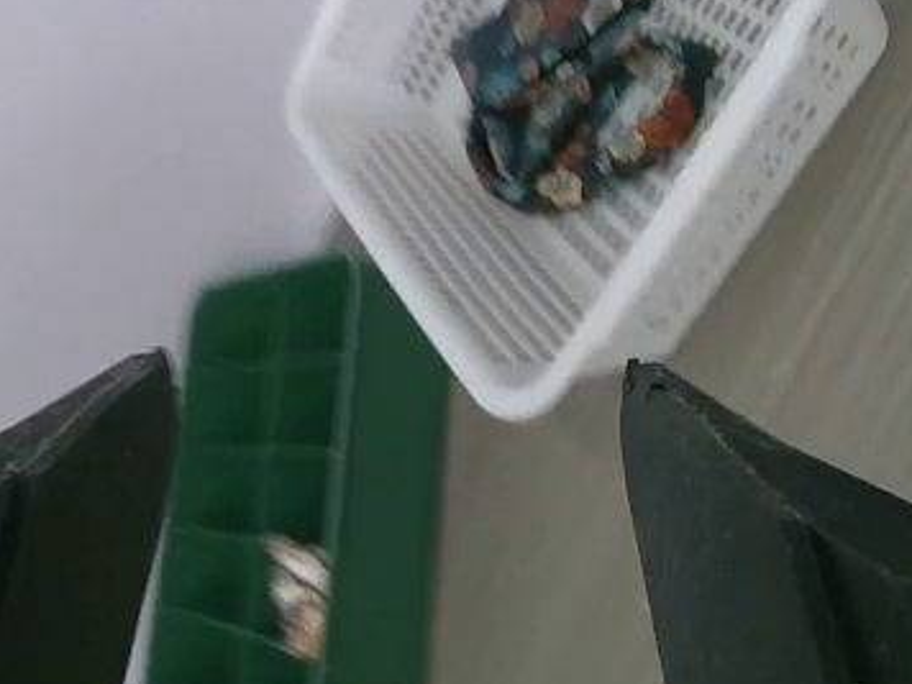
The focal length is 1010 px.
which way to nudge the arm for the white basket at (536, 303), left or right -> Right.
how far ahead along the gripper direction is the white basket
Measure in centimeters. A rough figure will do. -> 25 centimeters.
